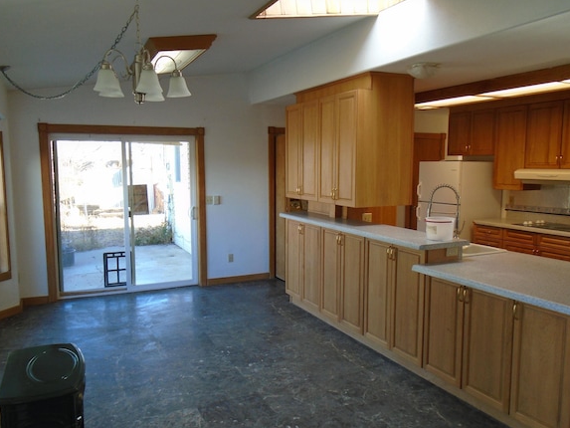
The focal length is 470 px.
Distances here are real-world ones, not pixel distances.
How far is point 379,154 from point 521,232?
2.21 meters

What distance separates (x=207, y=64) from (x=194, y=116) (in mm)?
889

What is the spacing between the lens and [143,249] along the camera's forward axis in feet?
19.4

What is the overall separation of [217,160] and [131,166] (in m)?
1.07

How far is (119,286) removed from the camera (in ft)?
19.2

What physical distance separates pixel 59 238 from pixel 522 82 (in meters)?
5.09

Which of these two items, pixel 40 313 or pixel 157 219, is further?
pixel 157 219

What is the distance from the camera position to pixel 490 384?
2.81 m

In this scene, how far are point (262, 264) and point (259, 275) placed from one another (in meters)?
0.16

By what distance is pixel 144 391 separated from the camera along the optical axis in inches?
128

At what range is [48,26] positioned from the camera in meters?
2.89

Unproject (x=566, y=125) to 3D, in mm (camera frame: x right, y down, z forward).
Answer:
(2895, -905, 4884)

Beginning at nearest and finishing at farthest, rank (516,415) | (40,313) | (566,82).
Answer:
(516,415) < (566,82) < (40,313)

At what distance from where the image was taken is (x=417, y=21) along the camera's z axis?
329 centimetres

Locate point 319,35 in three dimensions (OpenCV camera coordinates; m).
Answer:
(0.32, -1.63, 4.32)

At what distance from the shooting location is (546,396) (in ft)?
8.20

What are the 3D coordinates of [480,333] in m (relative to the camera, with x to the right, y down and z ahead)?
(1.19, 0.73, 2.86)

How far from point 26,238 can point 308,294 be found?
324 cm

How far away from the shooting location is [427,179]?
19.9 ft

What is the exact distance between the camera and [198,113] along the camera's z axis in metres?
5.95

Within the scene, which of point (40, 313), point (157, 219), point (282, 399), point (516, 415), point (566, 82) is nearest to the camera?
point (516, 415)

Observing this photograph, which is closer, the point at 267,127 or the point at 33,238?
the point at 33,238
